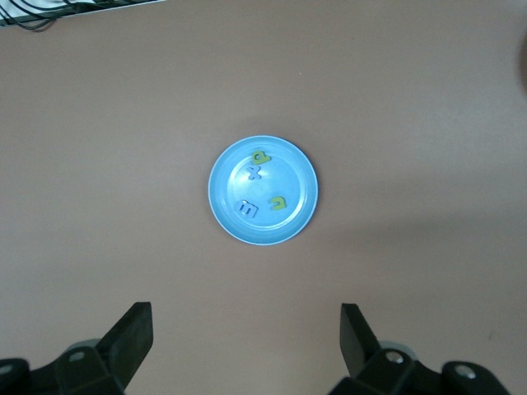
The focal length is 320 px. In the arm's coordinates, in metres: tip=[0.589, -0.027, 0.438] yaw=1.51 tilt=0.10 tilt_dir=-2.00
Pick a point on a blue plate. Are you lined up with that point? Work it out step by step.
Blue plate: pixel (290, 224)
Going straight down, the gripper lands at: (282, 221)
Offset right in the image ~ 0.014 m
Offset up in the image ~ -0.005 m
Image right, in the arm's axes = (cos(yaw), sin(yaw)) = (cos(1.51), sin(1.51)) = (0.061, 0.998)
Image up, in the arm's axes = (-sin(yaw), cos(yaw)) = (-0.998, 0.061)
Move = offset right * image right + offset up * image up = 0.014 * (0.061, 0.998) + (-0.005) * (-0.998, 0.061) = (0.006, 0.014) m
Target = tip + move = (0.589, -0.027) + (0.006, 0.014) = (0.595, -0.013) m
Length of the move = sqrt(0.006**2 + 0.014**2) = 0.015 m
Lined up (within 0.02 m)? 0.015 < 0.02, so yes
